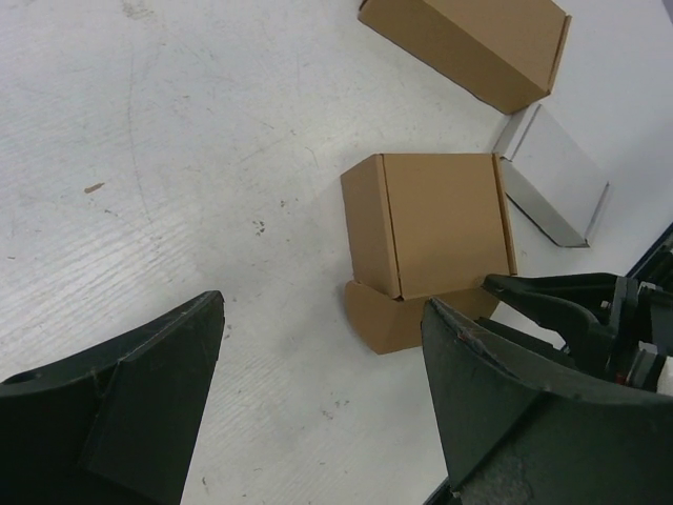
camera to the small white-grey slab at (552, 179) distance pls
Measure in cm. roughly 39.6 cm
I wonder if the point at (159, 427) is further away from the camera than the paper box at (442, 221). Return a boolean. false
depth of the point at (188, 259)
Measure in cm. roughly 28.8 cm
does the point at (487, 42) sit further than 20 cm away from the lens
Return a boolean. true
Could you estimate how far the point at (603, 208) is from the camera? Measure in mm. roughly 422 mm
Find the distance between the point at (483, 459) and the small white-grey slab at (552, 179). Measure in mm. roughly 377 mm
